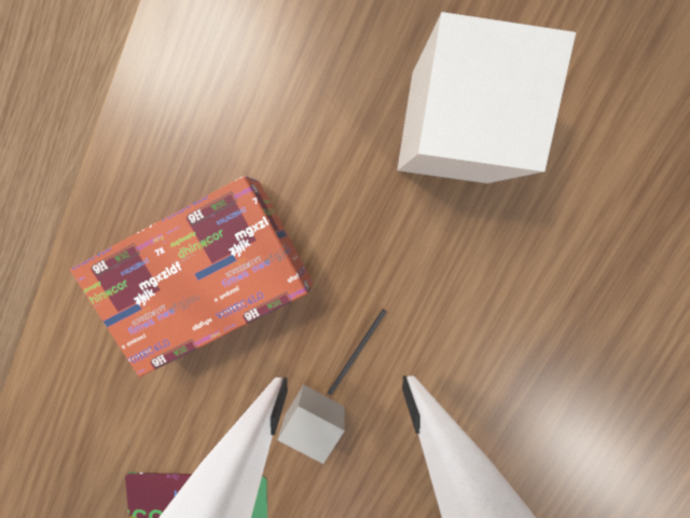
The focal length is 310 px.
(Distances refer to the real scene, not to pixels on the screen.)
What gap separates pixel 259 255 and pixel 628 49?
20.7 cm

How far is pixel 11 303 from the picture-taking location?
1.073 metres

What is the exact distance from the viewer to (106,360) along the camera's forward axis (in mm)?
179

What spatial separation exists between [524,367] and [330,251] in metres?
0.130

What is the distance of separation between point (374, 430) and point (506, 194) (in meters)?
0.153

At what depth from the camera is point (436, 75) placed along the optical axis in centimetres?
11.2

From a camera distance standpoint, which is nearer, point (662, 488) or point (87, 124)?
point (662, 488)

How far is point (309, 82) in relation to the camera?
0.516ft

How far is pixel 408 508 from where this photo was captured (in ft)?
0.635

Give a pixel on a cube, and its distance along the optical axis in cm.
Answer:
(484, 99), 11.3 cm

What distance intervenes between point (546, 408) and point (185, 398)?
211 mm

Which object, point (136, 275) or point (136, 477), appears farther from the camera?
point (136, 477)

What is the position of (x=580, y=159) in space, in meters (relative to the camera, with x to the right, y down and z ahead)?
(0.123, -0.052, 0.162)

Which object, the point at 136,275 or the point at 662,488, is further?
the point at 662,488

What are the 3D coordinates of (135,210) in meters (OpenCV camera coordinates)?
(-0.112, -0.026, 0.167)

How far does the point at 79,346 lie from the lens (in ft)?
0.584

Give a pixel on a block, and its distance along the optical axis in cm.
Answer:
(313, 424), 16.2 cm

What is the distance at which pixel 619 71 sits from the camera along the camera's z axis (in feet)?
0.513

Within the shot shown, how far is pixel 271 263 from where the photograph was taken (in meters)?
0.145

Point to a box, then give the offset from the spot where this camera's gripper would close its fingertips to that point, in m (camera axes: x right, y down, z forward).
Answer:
(194, 275), offset (-0.070, -0.047, 0.007)
